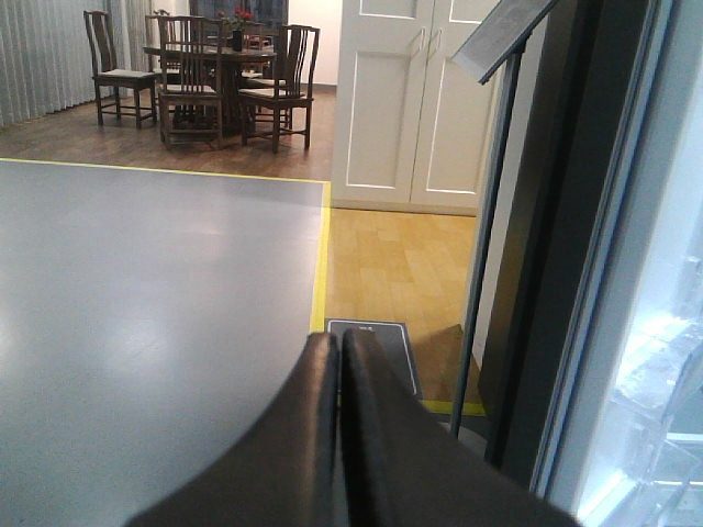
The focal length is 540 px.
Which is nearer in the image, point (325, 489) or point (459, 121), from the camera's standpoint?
point (325, 489)

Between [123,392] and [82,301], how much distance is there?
661 mm

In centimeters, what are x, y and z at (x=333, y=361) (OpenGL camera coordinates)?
(-0.1, -2.3, -10.1)

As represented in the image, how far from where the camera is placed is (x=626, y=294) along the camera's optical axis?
1.698ft

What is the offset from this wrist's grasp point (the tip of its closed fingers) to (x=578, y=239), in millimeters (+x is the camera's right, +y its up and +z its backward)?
(226, 30, -399)

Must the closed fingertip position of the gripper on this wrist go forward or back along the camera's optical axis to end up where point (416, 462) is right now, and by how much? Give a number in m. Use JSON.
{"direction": "back", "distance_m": 0.051}

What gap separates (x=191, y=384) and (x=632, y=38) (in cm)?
153.4

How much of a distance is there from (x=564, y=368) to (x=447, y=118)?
2771 mm

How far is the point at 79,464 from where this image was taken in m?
1.353

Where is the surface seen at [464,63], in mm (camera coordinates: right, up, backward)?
(233, 332, -1027)

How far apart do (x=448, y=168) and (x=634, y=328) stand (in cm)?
281.6

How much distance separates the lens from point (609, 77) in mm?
472

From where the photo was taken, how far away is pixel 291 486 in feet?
0.206

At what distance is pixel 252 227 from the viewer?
2.942m

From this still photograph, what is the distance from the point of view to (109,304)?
2.114 m

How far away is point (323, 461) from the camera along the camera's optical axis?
0.230ft

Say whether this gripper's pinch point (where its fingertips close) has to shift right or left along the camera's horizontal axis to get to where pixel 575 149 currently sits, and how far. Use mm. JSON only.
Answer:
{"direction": "right", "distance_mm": 217}

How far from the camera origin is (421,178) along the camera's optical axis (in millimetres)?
3308

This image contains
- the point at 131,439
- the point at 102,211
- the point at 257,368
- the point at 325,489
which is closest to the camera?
the point at 325,489

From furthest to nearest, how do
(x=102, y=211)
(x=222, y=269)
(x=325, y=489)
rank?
(x=102, y=211) → (x=222, y=269) → (x=325, y=489)

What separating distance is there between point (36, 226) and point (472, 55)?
8.499 ft

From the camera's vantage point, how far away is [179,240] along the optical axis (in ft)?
8.969

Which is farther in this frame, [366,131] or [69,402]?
[366,131]

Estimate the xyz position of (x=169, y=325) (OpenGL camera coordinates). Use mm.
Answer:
(-624, -316, -1991)

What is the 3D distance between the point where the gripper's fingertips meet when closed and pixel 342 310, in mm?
2053

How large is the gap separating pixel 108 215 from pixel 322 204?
4.039ft
